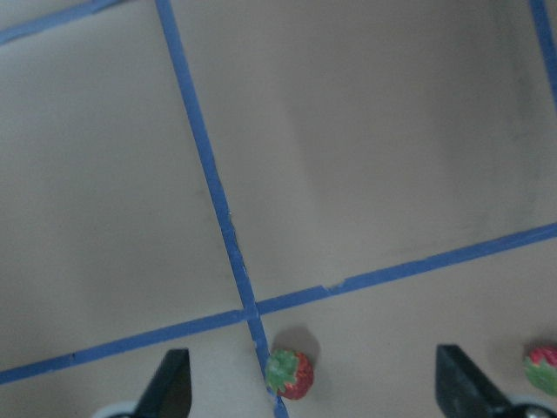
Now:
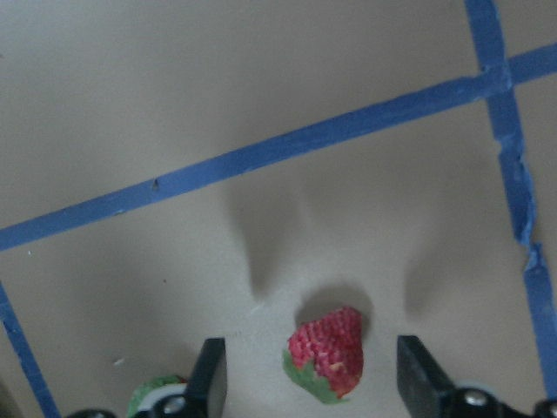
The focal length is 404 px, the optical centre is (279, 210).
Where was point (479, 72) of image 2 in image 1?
[243, 308]
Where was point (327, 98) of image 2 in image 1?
[168, 316]
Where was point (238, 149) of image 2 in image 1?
[120, 340]
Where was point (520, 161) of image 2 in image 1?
[267, 352]
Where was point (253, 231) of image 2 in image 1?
[128, 384]
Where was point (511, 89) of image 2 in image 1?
[258, 317]
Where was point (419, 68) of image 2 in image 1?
[214, 304]
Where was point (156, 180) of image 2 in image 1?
[73, 354]
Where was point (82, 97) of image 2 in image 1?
[32, 307]
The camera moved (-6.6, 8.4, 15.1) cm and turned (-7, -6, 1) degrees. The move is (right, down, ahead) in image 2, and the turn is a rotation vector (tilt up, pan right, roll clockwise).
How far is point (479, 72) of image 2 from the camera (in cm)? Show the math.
Match in image 1: (243, 308)
Lens distortion: small
Without the rotation = (243, 308) rotated by (7, 6, -1) degrees = (287, 257)
Shift in x = 287 - 479 = -192 px
Pixels from centre = 287 - 279 = 8 px
Depth = (focal length * move right - pixels from centre * move ahead) / shift = (404 * (-6.6) - 8 * 15.1) / (-192) = (-2666.4 - 120.8) / (-192) = -2787.2 / (-192) = 14.5 cm
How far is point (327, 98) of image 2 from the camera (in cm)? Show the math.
Match in image 1: (168, 316)
Lens distortion: small
Without the rotation = (168, 316) rotated by (7, 6, -1) degrees = (216, 264)
Shift in y = 264 - 98 = 166 px
Pixels from centre = 264 - 210 = 54 px
Depth = (focal length * move down - pixels from centre * move ahead) / shift = (404 * 8.4 - 54 * 15.1) / 166 = (3393.6 - 815.4) / 166 = 2578.2 / 166 = 15.5 cm
